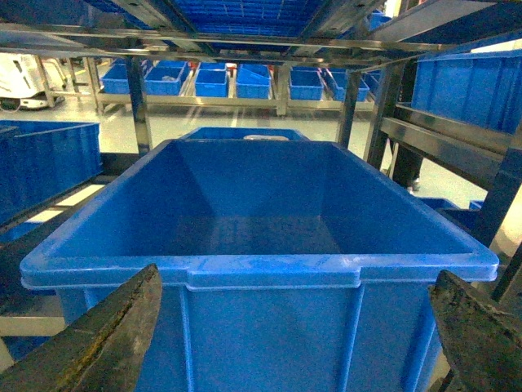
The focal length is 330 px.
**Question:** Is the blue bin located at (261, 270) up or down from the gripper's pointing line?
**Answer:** Down.

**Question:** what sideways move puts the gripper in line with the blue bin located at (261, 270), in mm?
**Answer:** Left: 14 mm.

